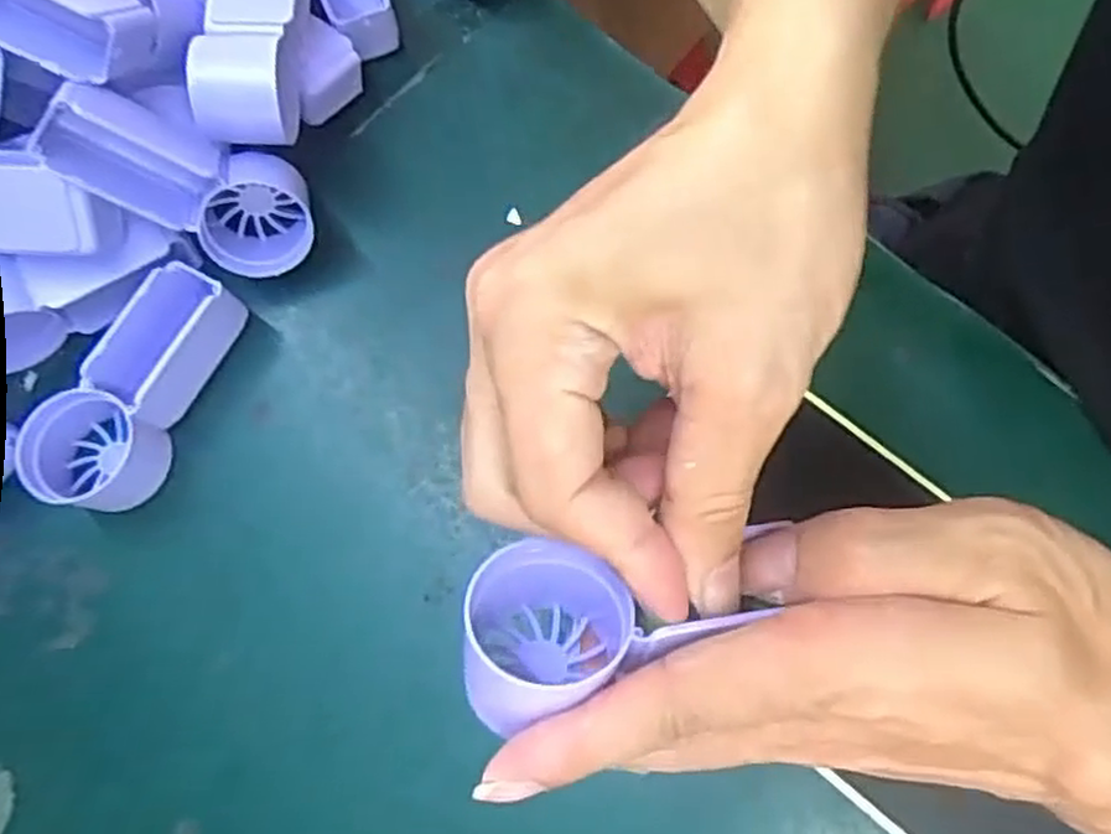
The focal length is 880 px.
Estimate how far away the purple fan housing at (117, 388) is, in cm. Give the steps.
Edge pixels: (229, 292), (46, 505)
Real span ≈ 10.5 cm
Span in the image = √((229 - 46)² + (505 - 292)²) = 281 px
Distance from the camera = focal length × real span / span in the image = 880 × 10.5 / 281 = 32.9 cm
